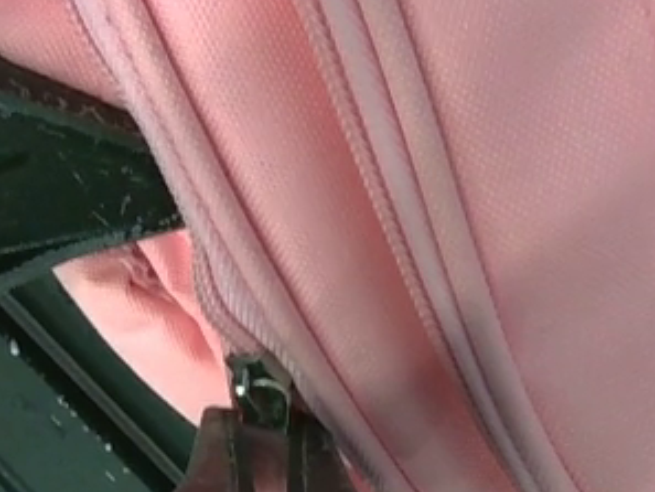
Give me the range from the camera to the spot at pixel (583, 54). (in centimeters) Roughly 12.3 centimeters from the viewpoint.
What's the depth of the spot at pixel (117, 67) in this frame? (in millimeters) Roughly 125 millimeters from the viewpoint.
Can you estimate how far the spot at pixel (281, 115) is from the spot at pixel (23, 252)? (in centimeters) About 4.5 centimeters apart.
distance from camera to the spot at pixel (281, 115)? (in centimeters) Roughly 12.8 centimeters from the viewpoint.
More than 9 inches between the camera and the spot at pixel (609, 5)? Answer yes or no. no
